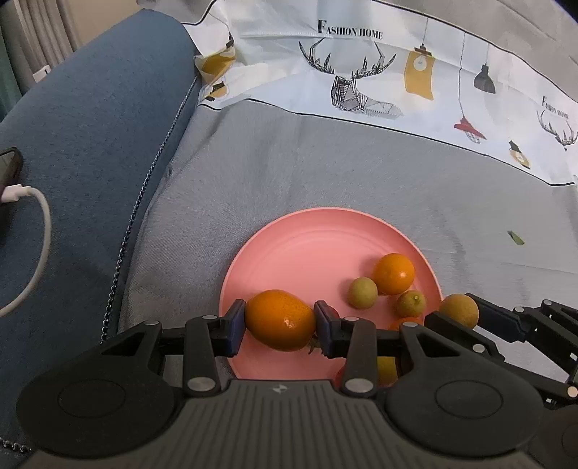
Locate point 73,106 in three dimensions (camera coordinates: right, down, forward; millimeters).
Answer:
(-184, -120, 160)

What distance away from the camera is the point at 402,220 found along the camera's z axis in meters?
0.289

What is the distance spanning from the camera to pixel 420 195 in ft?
1.010

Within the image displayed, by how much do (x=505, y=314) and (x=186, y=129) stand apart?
0.406 metres

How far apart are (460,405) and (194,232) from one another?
24.8 centimetres

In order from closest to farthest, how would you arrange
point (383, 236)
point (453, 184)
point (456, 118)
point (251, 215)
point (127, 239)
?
point (127, 239) < point (383, 236) < point (251, 215) < point (453, 184) < point (456, 118)

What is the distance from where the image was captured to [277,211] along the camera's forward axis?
0.923 ft

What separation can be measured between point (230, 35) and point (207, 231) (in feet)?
1.108

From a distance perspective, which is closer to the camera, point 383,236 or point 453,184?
point 383,236

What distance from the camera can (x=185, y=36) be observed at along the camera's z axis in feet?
0.987

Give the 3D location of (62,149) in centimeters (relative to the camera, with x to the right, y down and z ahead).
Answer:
(-16.7, -7.1, 14.4)

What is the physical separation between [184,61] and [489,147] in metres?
0.545

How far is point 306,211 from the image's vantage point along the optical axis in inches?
9.89

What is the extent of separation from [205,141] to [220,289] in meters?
0.195

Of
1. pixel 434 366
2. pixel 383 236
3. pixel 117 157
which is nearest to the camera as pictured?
pixel 434 366

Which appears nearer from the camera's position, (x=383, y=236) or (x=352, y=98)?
(x=383, y=236)

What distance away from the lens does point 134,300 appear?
7.88 inches

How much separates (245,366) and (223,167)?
0.705 ft

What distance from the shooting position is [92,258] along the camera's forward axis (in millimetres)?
167

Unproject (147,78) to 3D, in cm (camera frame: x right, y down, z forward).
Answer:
(-15.4, -18.6, 23.7)

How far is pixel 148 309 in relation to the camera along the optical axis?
20.3 cm

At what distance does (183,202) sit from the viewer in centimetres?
26.2

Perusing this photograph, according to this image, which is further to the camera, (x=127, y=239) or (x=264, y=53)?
(x=264, y=53)
